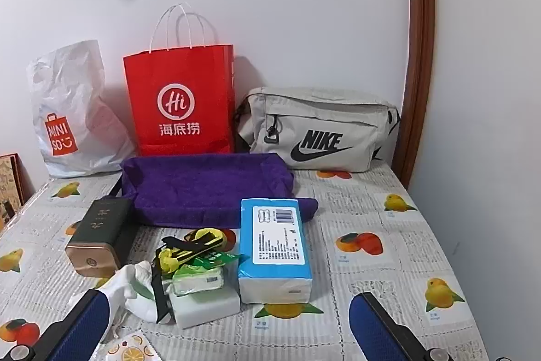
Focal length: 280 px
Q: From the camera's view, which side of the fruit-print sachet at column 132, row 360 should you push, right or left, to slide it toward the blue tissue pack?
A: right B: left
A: B
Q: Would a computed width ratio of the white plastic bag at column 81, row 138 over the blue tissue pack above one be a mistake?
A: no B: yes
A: A
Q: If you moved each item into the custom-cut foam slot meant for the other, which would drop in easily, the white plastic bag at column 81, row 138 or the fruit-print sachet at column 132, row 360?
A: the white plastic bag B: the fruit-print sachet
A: B
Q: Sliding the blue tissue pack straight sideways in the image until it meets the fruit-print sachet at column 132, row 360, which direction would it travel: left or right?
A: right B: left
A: B
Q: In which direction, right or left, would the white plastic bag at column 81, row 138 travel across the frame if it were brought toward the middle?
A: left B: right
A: B
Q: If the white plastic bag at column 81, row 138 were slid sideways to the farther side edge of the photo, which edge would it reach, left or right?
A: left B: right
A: B
